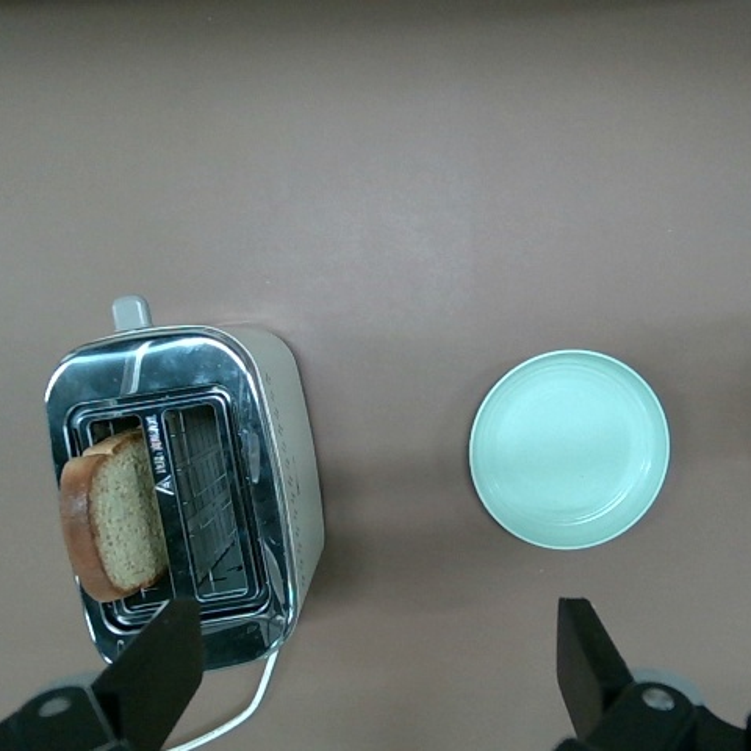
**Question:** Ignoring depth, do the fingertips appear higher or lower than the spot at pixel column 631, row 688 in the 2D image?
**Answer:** Higher

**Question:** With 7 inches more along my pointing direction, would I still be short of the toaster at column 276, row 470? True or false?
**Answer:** True

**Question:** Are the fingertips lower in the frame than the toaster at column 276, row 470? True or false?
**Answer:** True

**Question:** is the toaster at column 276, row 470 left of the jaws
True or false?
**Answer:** True

